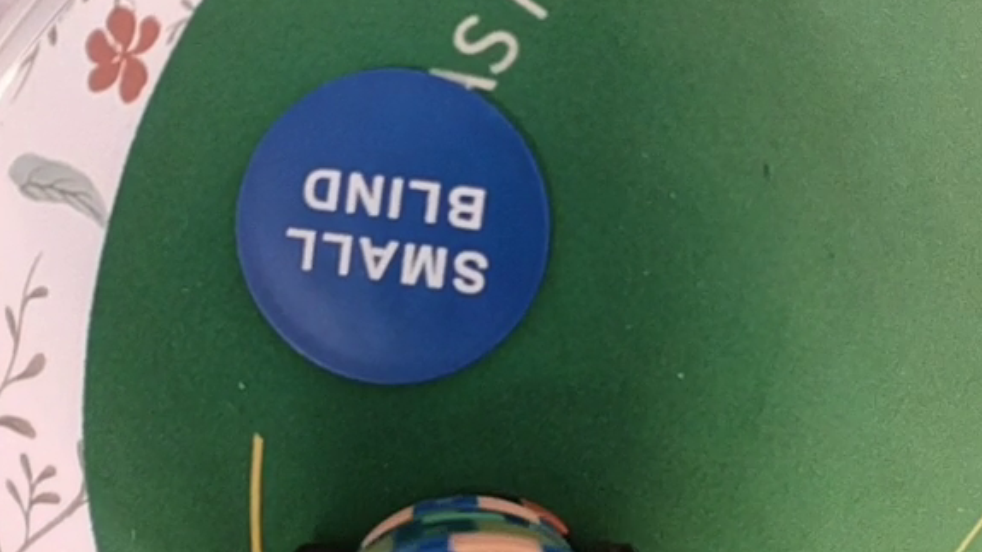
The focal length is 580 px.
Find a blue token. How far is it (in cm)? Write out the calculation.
Position in the image: (393, 221)
Opposite edges: (393, 69), (393, 383)
Span in the image = 383 - 69 = 314 px
Physical span ~ 4.9 cm
Depth = focal length * physical span / span in the image = 580 * 4.9 / 314 = 9.1 cm
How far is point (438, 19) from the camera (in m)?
0.088
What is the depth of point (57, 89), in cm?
9.0
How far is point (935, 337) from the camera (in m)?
0.094
